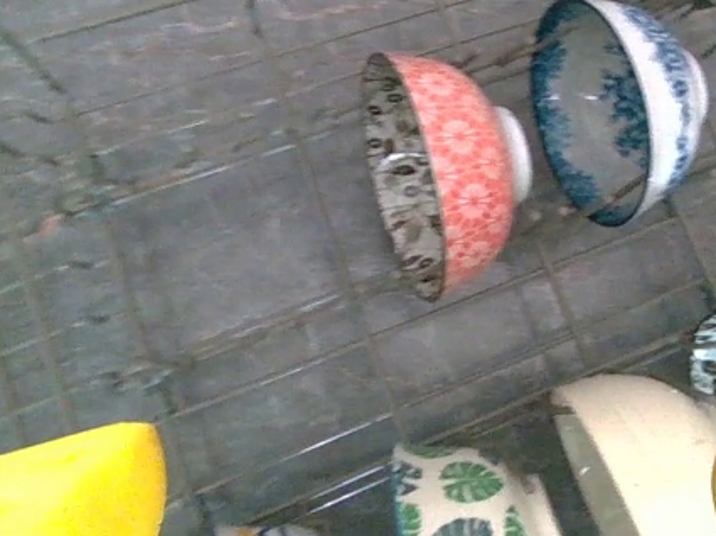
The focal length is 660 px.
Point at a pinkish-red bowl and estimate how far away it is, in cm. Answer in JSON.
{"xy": [447, 171], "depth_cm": 25.6}
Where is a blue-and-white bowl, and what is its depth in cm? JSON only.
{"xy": [625, 110], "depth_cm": 37.0}
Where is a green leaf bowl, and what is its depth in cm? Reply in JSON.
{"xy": [474, 525], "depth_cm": 25.5}
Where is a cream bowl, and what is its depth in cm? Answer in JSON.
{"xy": [651, 482], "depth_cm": 25.2}
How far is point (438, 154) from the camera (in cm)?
25.5
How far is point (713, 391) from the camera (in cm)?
37.2
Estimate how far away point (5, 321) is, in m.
0.362
